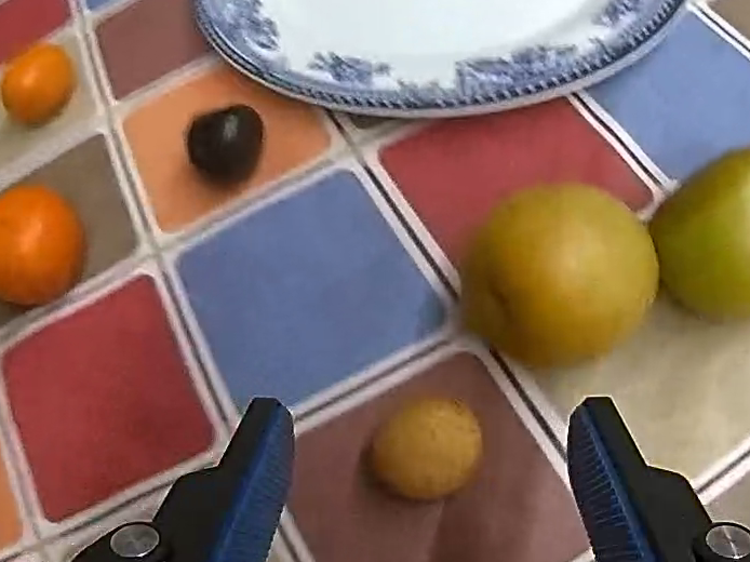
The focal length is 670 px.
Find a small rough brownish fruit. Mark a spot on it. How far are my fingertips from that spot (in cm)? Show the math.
Where the fingertips would meet: at (436, 418), depth ~ 12.9 cm
Small rough brownish fruit: at (427, 447), depth ~ 15.5 cm
Forward = object depth - fingertip depth = 15.5 - 12.9 = 2.6 cm
Right of the fingertips ~ -0.2 cm
Down from the fingertips ~ 1.5 cm
Straight-line distance = sqrt(forward**2 + right**2 + down**2) = sqrt(2.6**2 + (-0.2)**2 + 1.5**2) = 3.0 cm
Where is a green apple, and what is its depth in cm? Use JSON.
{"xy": [737, 233], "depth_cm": 15.3}
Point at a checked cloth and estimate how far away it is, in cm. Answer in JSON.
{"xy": [303, 291], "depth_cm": 20.2}
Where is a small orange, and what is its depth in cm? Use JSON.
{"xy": [38, 82], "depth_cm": 23.6}
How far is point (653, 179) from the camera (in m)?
0.211
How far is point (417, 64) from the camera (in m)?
0.233
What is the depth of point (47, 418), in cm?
18.6
